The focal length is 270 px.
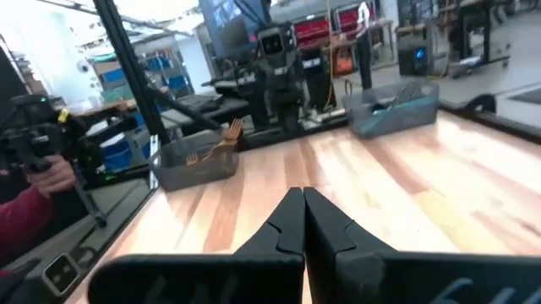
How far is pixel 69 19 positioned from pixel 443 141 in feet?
13.710

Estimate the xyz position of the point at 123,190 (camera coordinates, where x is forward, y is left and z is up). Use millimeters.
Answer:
(740, 412, -104)

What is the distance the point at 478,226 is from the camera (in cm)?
31.1

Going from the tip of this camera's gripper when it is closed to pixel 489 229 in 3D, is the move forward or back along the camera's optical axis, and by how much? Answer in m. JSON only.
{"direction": "forward", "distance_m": 0.196}

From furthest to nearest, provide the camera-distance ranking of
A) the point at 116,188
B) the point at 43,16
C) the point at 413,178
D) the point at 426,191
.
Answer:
1. the point at 43,16
2. the point at 116,188
3. the point at 413,178
4. the point at 426,191

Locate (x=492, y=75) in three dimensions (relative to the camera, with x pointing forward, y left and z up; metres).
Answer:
(3.525, -2.816, 0.998)

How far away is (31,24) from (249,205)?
4040 mm

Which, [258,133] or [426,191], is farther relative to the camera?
[258,133]

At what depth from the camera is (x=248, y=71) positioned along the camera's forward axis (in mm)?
573

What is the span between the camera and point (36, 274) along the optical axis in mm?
356

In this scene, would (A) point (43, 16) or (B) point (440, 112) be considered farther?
(A) point (43, 16)

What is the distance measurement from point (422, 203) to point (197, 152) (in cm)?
56.2

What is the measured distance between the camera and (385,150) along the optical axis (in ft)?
1.807

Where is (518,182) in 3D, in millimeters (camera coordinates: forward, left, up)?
(363, -325, -41)

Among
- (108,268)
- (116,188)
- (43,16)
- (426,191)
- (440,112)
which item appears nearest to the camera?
(108,268)

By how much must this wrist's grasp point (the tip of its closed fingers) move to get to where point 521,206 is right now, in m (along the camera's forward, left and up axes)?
(0.213, -0.282, -0.046)

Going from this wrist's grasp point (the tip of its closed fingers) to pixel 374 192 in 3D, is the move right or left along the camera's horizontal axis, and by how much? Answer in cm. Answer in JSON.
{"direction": "right", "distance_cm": 14.3}

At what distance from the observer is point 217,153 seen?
61.4cm

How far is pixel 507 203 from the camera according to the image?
0.333m

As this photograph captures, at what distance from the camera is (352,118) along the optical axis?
25.99 inches

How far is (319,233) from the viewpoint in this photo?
2.91 inches

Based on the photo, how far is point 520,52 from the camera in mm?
3942

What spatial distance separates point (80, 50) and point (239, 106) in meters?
3.188

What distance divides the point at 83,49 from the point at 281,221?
13.892 feet

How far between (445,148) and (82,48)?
411.0cm

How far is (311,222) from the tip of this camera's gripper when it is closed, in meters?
0.027

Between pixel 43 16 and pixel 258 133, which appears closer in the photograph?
pixel 258 133
